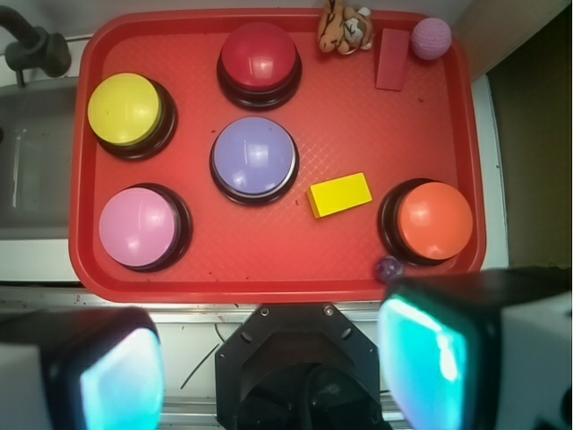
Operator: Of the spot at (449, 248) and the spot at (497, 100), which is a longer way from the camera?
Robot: The spot at (497, 100).
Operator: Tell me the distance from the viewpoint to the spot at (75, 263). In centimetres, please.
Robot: Around 28.3 cm.
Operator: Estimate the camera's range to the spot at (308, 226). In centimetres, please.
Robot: Around 29.9 cm.
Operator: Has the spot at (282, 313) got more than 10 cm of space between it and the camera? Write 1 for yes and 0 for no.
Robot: 1
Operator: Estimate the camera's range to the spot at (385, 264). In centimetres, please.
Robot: Around 28.4 cm.
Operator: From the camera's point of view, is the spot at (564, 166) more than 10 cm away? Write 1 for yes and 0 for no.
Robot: 1
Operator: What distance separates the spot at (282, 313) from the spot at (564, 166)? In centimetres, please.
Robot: Around 29.0 cm.
